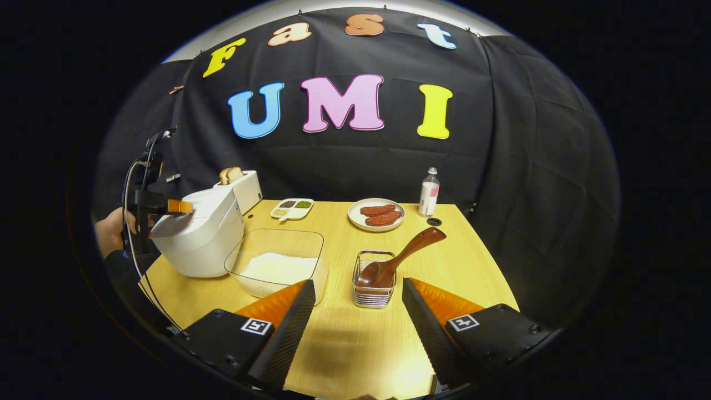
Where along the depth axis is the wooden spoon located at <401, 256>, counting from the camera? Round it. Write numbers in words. Twenty-seven centimetres
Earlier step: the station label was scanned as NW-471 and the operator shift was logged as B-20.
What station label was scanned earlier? NW-471
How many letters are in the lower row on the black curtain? There are three letters in the lower row.
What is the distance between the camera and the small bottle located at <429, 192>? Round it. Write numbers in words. Fifty-seven centimetres
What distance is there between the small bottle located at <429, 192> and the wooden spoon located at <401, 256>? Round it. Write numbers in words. Thirty-seven centimetres
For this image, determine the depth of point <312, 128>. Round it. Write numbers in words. Sixty-nine centimetres
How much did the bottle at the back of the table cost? Can't tell from the photo.
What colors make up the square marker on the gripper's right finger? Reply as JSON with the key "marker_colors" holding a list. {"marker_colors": ["black", "white"]}
